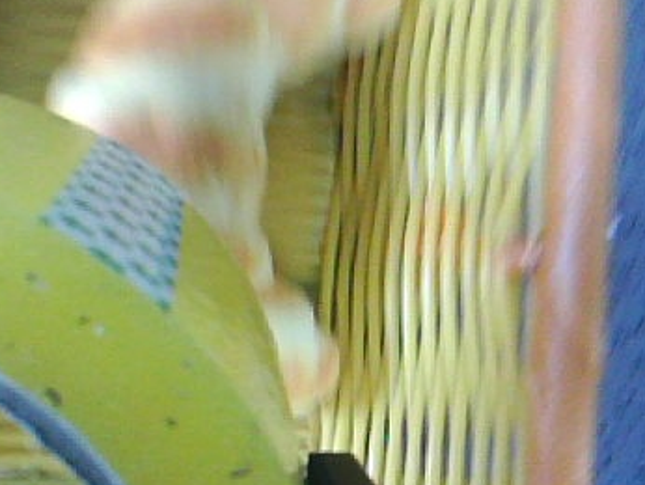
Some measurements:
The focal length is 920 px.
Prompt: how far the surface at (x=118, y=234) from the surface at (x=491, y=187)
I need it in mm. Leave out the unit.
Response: 133

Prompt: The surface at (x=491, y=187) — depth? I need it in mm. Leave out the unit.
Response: 203

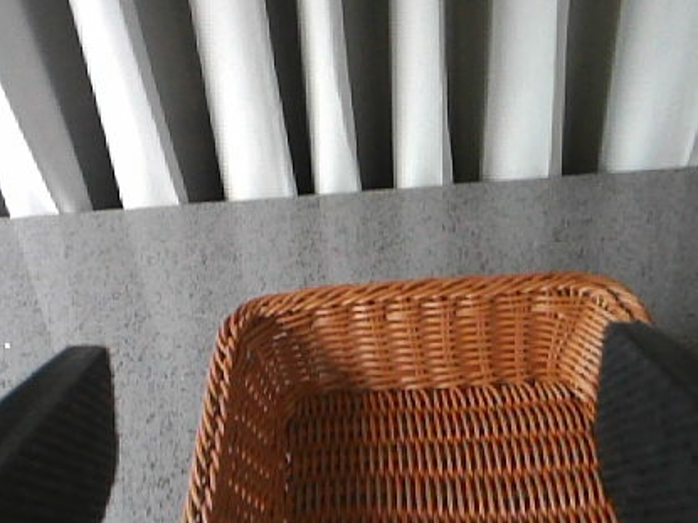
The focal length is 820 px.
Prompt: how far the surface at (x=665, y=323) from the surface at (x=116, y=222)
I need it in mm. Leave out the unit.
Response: 437

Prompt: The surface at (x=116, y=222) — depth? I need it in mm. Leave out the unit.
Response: 699

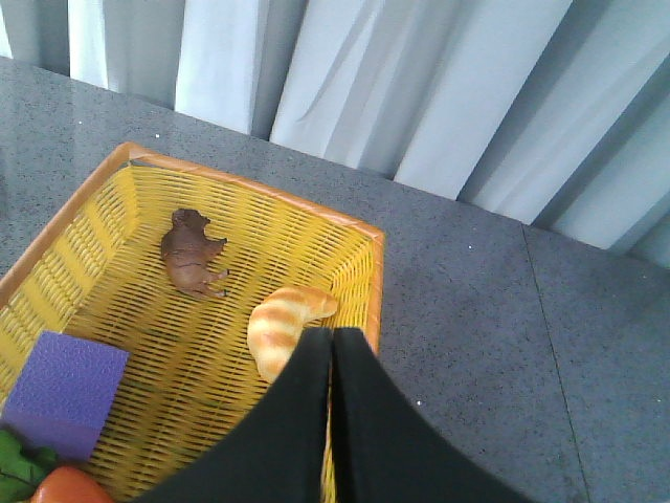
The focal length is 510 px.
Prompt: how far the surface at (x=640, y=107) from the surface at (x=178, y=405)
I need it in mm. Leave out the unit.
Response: 629

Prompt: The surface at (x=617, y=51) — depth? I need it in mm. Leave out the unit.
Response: 568

